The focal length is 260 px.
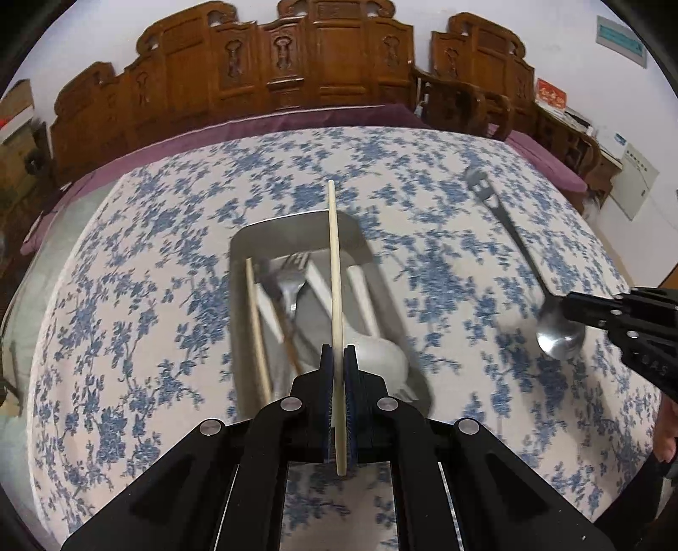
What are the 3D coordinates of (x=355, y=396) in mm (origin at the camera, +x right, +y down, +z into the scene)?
(6, 38, 86)

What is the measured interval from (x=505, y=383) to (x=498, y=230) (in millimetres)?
226

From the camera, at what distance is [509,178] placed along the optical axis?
0.43 metres

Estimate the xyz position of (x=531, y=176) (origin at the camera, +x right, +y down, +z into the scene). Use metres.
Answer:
(0.457, -0.266, 0.451)

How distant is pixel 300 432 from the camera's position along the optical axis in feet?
0.23

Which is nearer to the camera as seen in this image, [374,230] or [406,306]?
[406,306]

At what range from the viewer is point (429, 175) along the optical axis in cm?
39.8

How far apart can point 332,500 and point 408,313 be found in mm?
181

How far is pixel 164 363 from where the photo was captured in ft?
0.68

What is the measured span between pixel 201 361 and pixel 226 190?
276mm

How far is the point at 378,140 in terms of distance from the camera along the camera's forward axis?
1.561 ft

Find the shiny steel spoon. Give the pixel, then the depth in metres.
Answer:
(559, 335), 0.142 metres

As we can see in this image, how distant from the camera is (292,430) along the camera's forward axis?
70 millimetres

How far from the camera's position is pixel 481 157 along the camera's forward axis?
0.47m

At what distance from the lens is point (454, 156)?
45.4 centimetres

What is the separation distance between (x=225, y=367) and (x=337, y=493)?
0.14 metres

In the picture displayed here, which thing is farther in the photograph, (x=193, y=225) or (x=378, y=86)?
(x=378, y=86)

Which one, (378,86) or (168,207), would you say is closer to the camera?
(168,207)

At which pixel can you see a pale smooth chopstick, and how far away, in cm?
(334, 262), 15.5 cm
